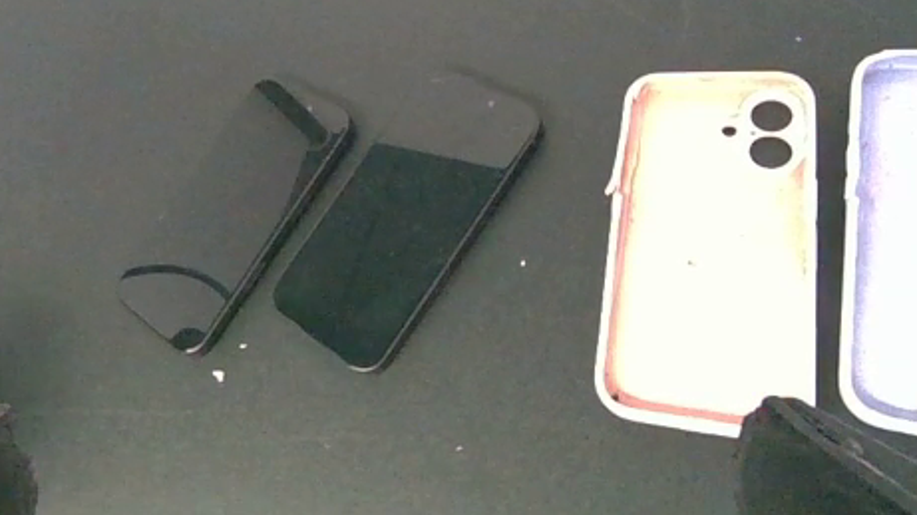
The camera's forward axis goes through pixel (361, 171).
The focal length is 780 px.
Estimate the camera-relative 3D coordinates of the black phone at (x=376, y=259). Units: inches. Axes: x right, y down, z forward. (0.3, 1.6, 14.3)
